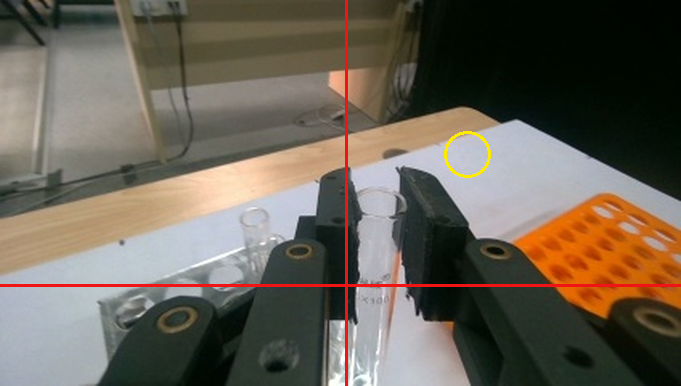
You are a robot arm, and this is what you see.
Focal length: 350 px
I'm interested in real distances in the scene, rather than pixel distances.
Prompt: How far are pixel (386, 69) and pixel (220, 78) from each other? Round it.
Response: 85 centimetres

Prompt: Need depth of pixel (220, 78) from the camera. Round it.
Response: 149 centimetres

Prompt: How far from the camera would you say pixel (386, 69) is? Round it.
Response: 184 centimetres

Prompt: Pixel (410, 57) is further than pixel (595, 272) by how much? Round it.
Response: 159 centimetres

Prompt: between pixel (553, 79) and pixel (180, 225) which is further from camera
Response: pixel (553, 79)

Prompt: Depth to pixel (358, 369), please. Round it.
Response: 10 centimetres

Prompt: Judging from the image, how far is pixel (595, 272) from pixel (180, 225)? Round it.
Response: 35 centimetres

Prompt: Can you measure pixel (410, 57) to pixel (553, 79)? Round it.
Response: 86 centimetres

